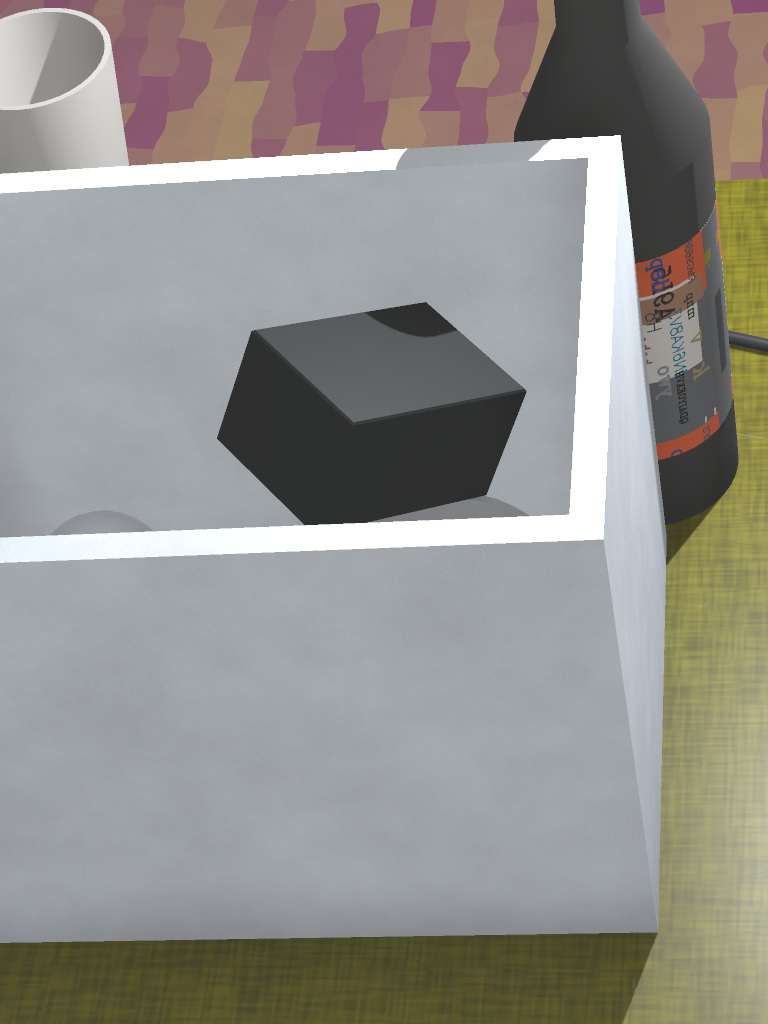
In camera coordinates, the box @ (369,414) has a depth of 99.6 centimeters.
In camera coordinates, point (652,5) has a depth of 283.7 centimeters.
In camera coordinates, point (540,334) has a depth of 111.3 centimeters.
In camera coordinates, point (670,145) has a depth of 108.0 centimeters.
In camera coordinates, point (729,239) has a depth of 133.1 centimeters.
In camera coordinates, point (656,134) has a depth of 107.6 centimeters.
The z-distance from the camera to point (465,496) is 106.0 centimeters.
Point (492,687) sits 97.7 centimeters from the camera.
